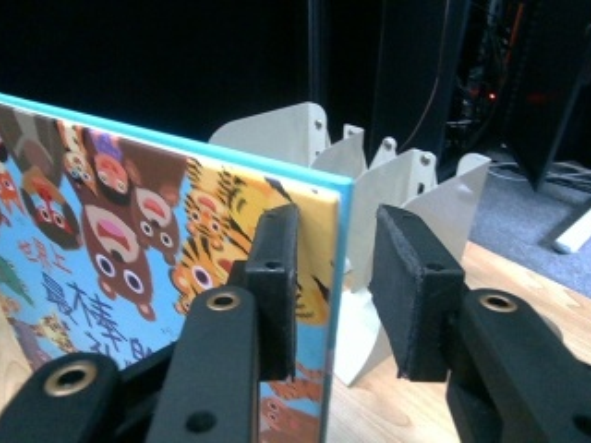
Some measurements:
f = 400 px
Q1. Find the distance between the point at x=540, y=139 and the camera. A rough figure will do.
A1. 1.5 m.

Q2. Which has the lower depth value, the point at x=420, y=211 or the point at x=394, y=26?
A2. The point at x=420, y=211.

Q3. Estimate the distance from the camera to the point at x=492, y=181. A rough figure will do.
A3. 1.8 m.

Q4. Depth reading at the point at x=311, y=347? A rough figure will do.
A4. 0.1 m.

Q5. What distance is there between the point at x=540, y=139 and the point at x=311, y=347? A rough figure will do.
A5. 1.8 m.

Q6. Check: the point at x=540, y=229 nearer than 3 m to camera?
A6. Yes.

